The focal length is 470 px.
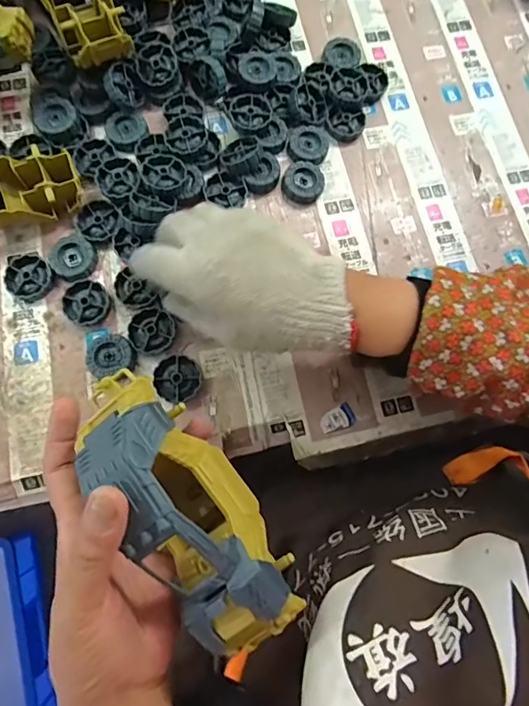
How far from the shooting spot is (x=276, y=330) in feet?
1.03

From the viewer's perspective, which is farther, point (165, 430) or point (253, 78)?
point (253, 78)

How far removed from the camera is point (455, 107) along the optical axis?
0.46m

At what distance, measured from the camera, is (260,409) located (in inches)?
15.47

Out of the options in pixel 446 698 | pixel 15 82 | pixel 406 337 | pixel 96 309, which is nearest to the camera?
pixel 446 698

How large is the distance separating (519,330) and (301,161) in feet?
0.81

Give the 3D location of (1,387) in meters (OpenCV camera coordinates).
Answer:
(-0.218, 0.027, 0.390)

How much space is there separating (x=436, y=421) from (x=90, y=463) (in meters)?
0.27

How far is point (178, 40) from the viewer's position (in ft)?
1.41

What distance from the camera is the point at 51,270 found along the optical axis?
39.8cm

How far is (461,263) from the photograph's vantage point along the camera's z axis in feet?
1.41

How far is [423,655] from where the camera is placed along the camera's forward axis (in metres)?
0.27

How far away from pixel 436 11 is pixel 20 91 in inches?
17.52

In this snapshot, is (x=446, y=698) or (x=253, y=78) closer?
(x=446, y=698)

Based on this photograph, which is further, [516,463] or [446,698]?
[516,463]

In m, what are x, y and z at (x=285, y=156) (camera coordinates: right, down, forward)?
(0.020, -0.190, 0.437)

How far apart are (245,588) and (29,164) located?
364 millimetres

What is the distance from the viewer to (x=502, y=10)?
486 mm

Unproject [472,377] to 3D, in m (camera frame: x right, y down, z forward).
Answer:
(0.131, 0.014, 0.299)

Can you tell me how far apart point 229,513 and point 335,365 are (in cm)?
16.9

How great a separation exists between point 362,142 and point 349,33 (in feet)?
0.44

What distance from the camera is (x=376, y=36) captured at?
0.47 meters

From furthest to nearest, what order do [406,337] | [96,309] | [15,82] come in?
1. [15,82]
2. [96,309]
3. [406,337]
